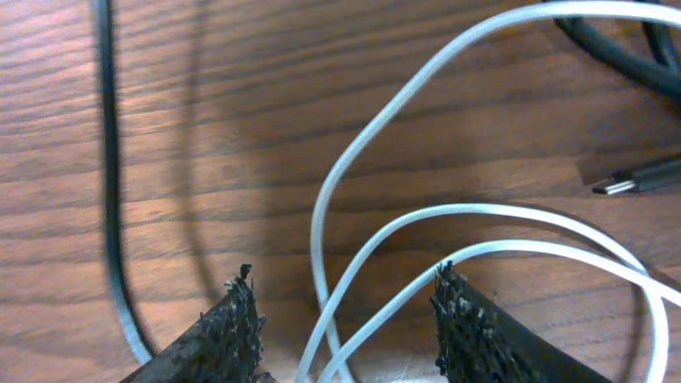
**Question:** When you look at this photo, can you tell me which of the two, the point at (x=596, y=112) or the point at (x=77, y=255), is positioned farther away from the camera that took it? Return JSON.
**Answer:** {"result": "point at (x=77, y=255)"}

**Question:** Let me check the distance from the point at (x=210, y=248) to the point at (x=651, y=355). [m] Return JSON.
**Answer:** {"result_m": 0.137}

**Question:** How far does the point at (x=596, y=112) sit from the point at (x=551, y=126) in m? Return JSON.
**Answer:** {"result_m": 0.013}

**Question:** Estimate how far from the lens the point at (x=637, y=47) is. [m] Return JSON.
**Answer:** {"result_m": 0.104}

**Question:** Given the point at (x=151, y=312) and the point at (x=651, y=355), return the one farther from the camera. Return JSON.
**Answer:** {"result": "point at (x=151, y=312)"}

